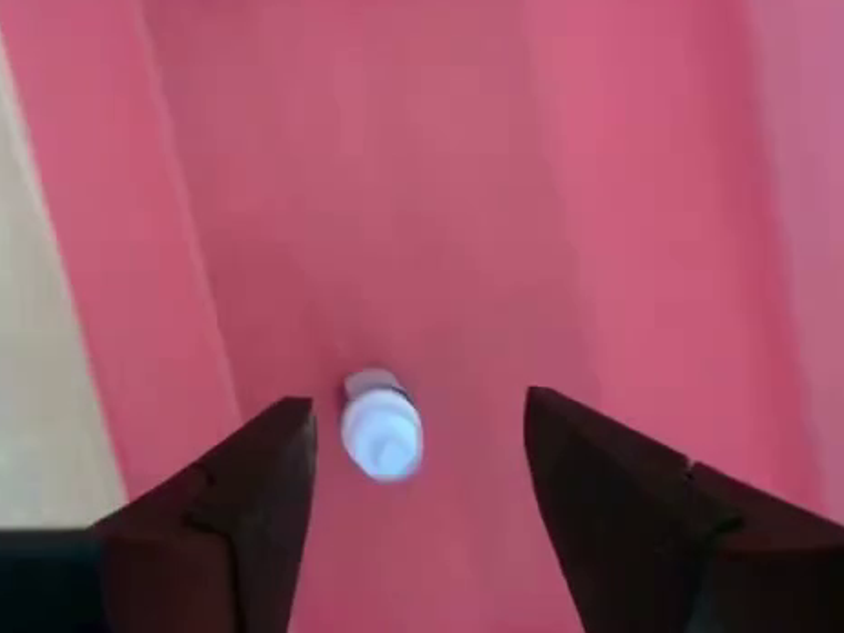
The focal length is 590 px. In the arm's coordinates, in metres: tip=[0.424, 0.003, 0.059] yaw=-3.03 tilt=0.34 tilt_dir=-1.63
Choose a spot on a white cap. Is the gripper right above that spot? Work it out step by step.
White cap: at (381, 418)
Where the gripper would land: (409, 391)
Gap right in the image ≈ -0.007 m
Gap up in the image ≈ -0.005 m
Image right, in the arm's axes = (cos(yaw), sin(yaw)) = (cos(-3.03), sin(-3.03)) = (-0.994, -0.111)
Image up, in the arm's axes = (-sin(yaw), cos(yaw)) = (0.111, -0.994)
Move = gap right × image right + gap up × image up = -0.007 × (-0.994, -0.111) + (-0.005) × (0.111, -0.994) = (0.006, 0.006) m
Goal = tip + move = (0.424, 0.003) + (0.006, 0.006) = (0.430, 0.009) m
Distance to move = √(0.006² + 0.006²) = 0.008 m
Lined up (within 0.02 m)? 0.008 < 0.02, so yes
